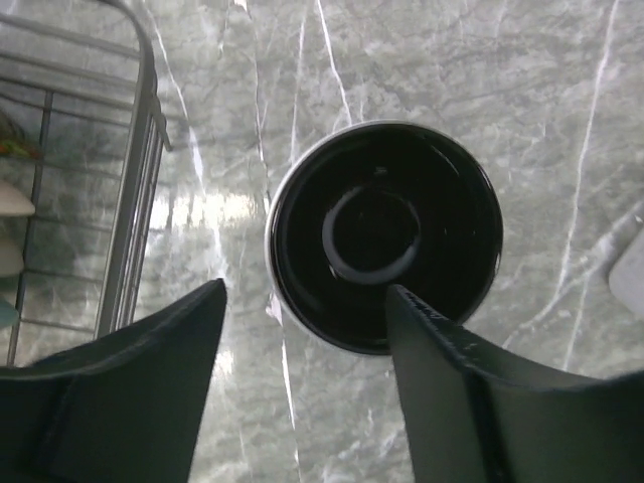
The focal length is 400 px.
Of the spot at pixel x=498, y=364 and the spot at pixel x=492, y=97, the one sitting further away is the spot at pixel x=492, y=97.
In this image, the depth of the spot at pixel x=593, y=256 is roughly 0.274 m.
Relative to the camera, the spot at pixel x=471, y=463 sits at a depth of 0.068 m.
The camera's distance to the spot at pixel x=181, y=76 comes out to 0.240 m.
From the lens, the spot at pixel x=359, y=159 is about 0.193 m away.
The camera is separated from the spot at pixel x=257, y=344 by 0.260 m.
